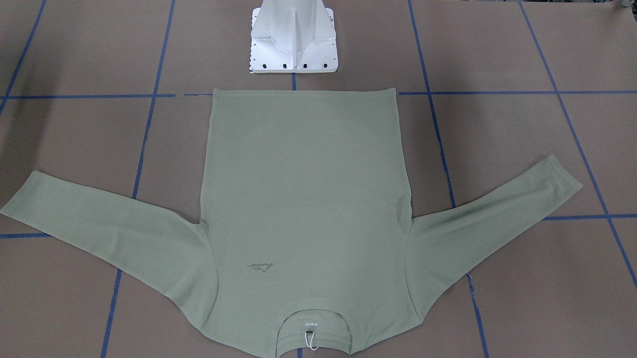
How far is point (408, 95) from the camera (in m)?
1.02
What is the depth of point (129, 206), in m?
0.83
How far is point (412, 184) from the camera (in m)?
0.89
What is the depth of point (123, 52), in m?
1.03
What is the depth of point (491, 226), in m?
0.85
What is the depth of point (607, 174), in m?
0.93
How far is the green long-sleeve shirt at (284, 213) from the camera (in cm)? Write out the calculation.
Edge pixels: (231, 338), (337, 88)
Real size ≈ 70.8 cm
Size in pixels = √((337 − 231)² + (338 − 88)²) = 272 px
Focal length ≈ 340 px
Depth = focal length × real size ÷ size in pixels = 340 × 70.8 ÷ 272 = 88.5 cm
